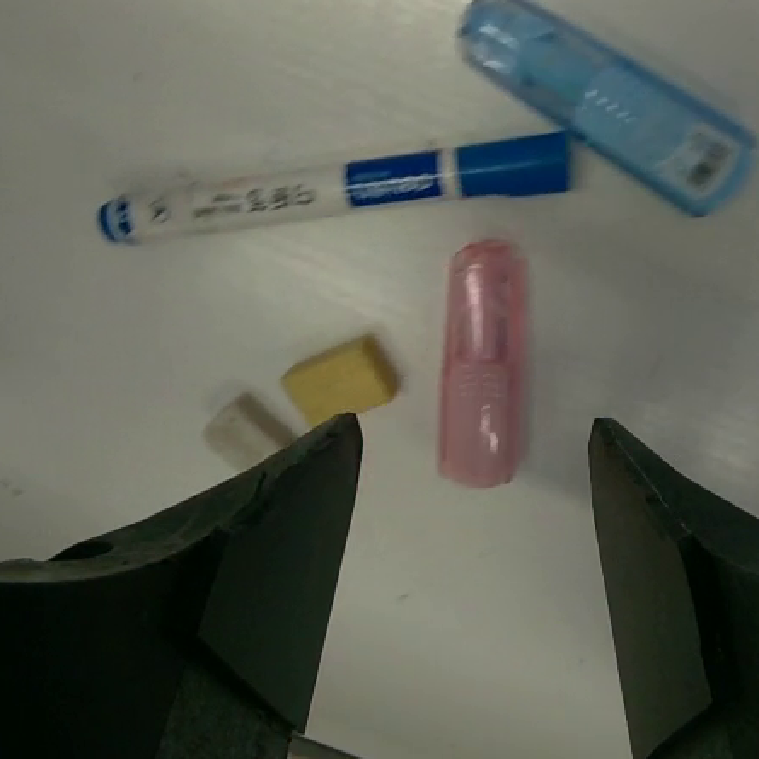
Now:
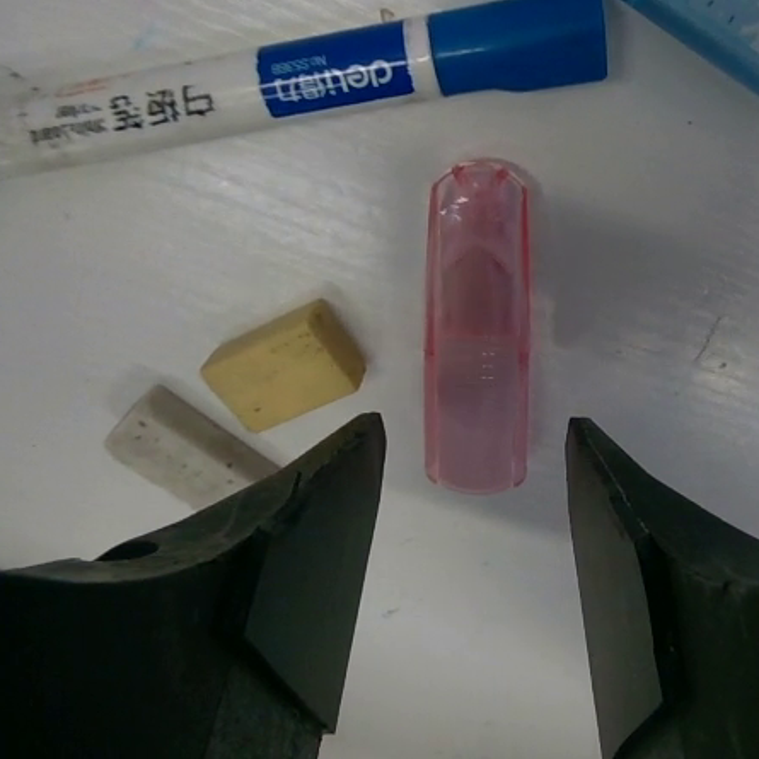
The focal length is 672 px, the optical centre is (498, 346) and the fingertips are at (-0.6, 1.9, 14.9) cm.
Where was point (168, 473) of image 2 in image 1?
[245, 458]
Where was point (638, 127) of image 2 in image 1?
[594, 221]
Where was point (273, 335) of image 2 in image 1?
[334, 357]
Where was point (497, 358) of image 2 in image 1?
[494, 378]
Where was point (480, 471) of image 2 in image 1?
[480, 469]
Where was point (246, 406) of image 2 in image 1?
[310, 408]
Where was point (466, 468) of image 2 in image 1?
[470, 466]
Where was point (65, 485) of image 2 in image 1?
[165, 467]
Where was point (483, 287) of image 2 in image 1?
[486, 327]
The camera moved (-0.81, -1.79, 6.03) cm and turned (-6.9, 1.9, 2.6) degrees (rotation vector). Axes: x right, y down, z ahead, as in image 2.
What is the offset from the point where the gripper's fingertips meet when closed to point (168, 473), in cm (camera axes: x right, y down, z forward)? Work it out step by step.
Same point in image 1: (245, 458)
Lens distortion: small
Without the rotation = (245, 458) rotated by (6.9, -1.9, -2.6) degrees = (226, 389)
Shift in y = 389 − 473 = -84 px
Pixels from centre = 389 − 346 = 43 px
Depth = (focal length × move down − pixels from centre × move ahead) / shift = (672 × (-1.79) − 43 × 6.03) / (-84) = (-1202.88 − 259.29) / (-84) = -1462.17 / (-84) = 17.4 cm
Right of the camera = (x − centre x) × depth / focal length = (168 − 498) × 17.4 / 672 = -8.5 cm
Down from the camera = (y − centre y) × depth / focal length = (473 − 346) × 17.4 / 672 = 3.3 cm
Offset = (right, down, depth) − fingertips = (-8.5, 3.3, 17.4) − (-0.6, 1.9, 14.9) = (-7.9, 1.4, 2.5) cm
Between the fingers? no
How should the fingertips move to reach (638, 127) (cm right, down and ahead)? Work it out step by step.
Same point in image 1: (594, 221)
Lens distortion: small
Without the rotation = (594, 221) rotated by (6.9, -1.9, -2.6) degrees = (566, 132)
Shift in x = 566 − 638 = -72 px
Pixels from centre = 566 − 498 = 68 px
Depth = (focal length × move right − pixels from centre × move ahead) / shift = (672 × (-0.81) − 68 × 6.03) / (-72) = (-544.32 − 410.04) / (-72) = -954.36 / (-72) = 13.3 cm
Right of the camera = (x − centre x) × depth / focal length = (638 − 498) × 13.3 / 672 = 2.8 cm
Down from the camera = (y − centre y) × depth / focal length = (127 − 346) × 13.3 / 672 = -4.3 cm
Offset = (right, down, depth) − fingertips = (2.8, -4.3, 13.3) − (-0.6, 1.9, 14.9) = (3.4, -6.2, -1.6) cm
Between the fingers? no
